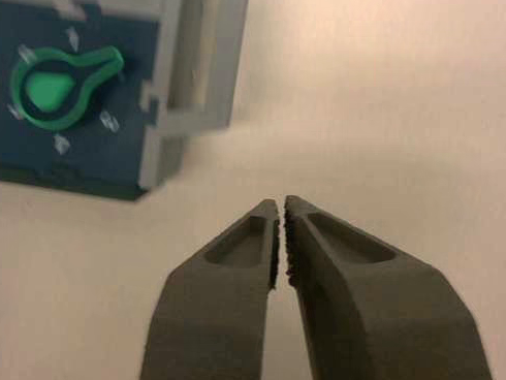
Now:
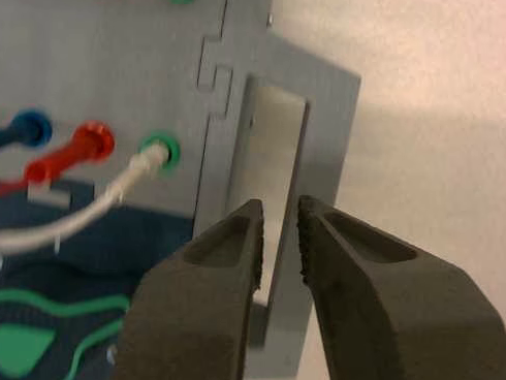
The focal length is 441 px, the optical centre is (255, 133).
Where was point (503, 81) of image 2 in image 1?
out of view
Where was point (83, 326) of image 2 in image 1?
[89, 70]
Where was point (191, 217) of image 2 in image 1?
[157, 21]
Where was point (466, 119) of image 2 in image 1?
[351, 6]
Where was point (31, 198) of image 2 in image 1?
[59, 12]
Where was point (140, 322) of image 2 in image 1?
on the gripper
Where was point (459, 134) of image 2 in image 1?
[347, 17]
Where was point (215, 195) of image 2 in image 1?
[173, 2]
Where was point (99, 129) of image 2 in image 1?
out of view
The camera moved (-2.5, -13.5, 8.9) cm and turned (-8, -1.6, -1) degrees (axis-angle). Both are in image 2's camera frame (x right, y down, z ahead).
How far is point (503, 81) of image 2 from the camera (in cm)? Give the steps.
Match in image 1: out of view, so can't triangulate
Depth ≈ 22.5 cm
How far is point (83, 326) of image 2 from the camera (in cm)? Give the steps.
Match in image 1: (89, 70)
Lens distortion: small
Without the rotation = (89, 70) rotated by (8, 1.6, 1) degrees = (100, 4)
Disparity in y = 4 − 326 = -322 px
Pixels from centre = 4 − 133 = -129 px
Depth = (focal length × move down − pixels from centre × move ahead) ÷ disparity = (441 × (-13.5) − (-129) × 8.9) ÷ (-322) = (-5953.5 − (-1148.1)) ÷ (-322) = -4805.4 ÷ (-322) = 14.9 cm
